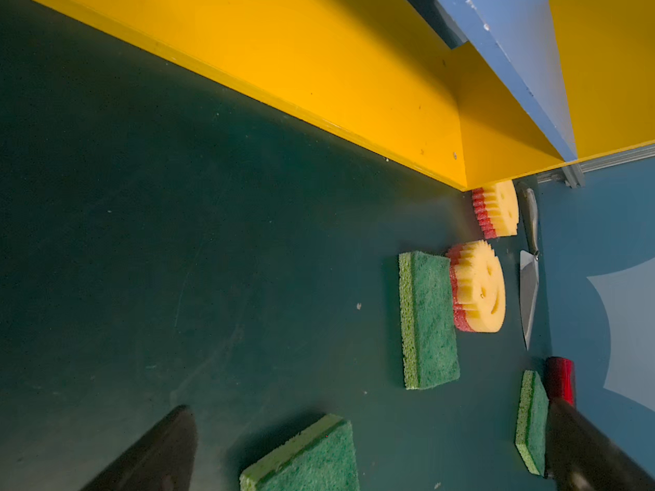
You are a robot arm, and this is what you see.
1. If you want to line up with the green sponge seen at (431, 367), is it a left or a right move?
Right.
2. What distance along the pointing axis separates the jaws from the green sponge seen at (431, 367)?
Approx. 0.164 metres.
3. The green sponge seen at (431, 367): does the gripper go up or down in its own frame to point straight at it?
Down.
